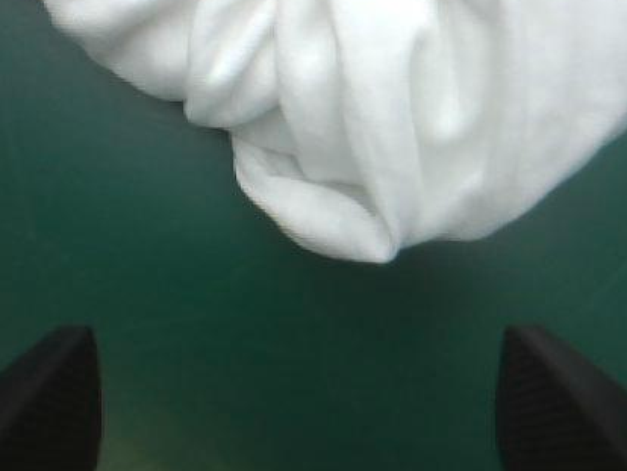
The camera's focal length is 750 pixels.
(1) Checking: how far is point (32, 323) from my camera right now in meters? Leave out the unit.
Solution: 0.211
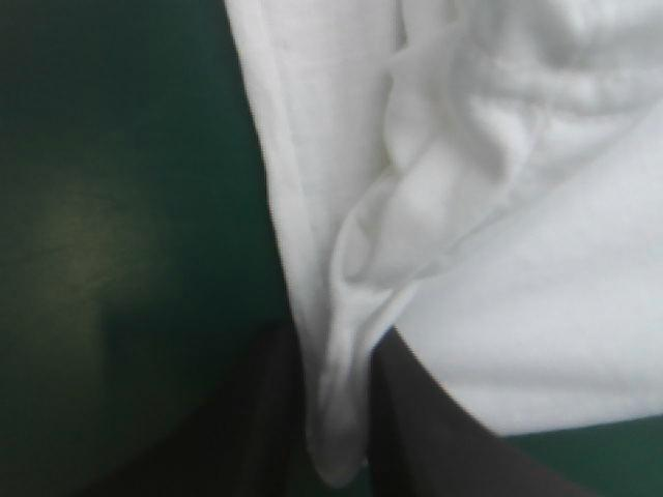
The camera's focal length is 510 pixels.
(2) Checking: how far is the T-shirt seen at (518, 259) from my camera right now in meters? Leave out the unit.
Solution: 0.113
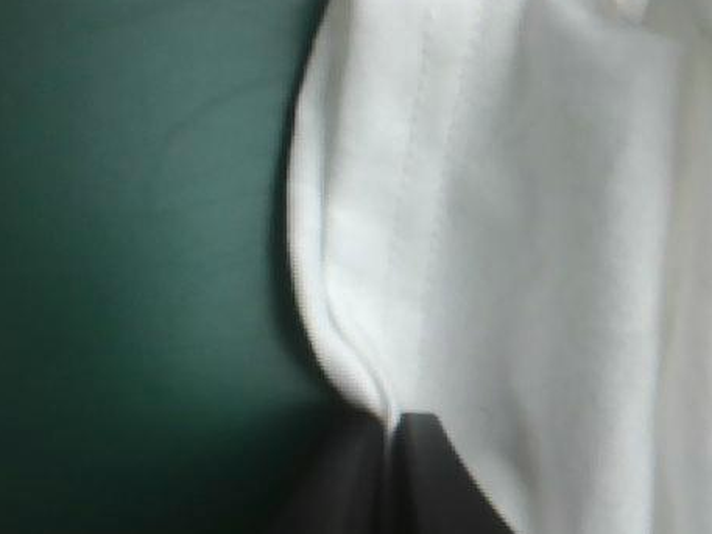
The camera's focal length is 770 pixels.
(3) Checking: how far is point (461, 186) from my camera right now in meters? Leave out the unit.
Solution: 0.119
